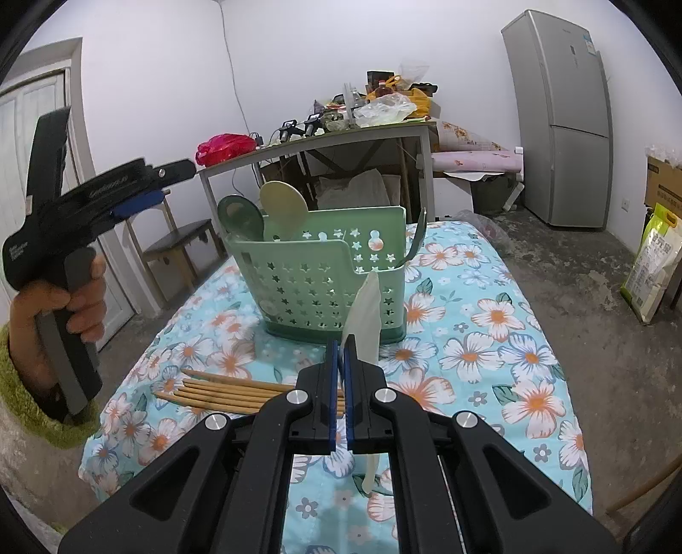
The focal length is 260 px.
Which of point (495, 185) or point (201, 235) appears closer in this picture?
point (201, 235)

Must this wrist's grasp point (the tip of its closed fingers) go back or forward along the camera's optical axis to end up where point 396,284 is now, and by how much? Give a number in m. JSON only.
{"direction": "forward", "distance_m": 0.120}

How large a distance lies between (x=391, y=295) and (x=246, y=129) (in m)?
2.672

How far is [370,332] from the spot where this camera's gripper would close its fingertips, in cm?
2.3

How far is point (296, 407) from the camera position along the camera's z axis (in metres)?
0.072

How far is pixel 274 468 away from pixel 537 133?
220.2cm

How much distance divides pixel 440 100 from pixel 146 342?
8.778ft

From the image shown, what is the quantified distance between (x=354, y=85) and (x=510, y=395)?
2.348 m

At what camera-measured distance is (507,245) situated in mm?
1217

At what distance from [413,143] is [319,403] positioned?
194.7 cm

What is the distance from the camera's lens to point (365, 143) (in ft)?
5.742

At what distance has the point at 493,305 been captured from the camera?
285 millimetres

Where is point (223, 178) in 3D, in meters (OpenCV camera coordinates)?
(-0.808, -0.734, 1.642)

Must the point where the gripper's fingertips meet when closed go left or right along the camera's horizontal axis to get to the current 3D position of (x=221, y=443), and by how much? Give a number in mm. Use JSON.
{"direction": "left", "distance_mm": 33}

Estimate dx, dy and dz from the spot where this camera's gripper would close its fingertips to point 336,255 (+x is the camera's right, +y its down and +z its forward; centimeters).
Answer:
(-0.2, -5.9, 10.0)

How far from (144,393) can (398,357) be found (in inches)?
12.93

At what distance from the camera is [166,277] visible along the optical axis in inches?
57.85

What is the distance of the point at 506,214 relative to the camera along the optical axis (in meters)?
1.726

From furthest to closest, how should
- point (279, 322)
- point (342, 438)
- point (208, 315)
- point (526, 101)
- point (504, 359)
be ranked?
point (526, 101)
point (208, 315)
point (279, 322)
point (504, 359)
point (342, 438)

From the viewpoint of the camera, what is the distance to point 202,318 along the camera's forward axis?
0.395 meters

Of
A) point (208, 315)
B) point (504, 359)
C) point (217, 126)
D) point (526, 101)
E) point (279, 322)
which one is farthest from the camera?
point (217, 126)

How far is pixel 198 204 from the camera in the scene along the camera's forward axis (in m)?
1.708

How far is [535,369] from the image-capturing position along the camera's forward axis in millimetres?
201

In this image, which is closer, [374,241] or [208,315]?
[374,241]

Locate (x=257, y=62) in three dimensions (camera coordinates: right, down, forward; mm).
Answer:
(-771, -2107, 1769)

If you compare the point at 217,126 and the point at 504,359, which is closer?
the point at 504,359

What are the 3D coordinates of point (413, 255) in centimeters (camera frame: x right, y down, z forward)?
(6.8, -2.4, 23.0)
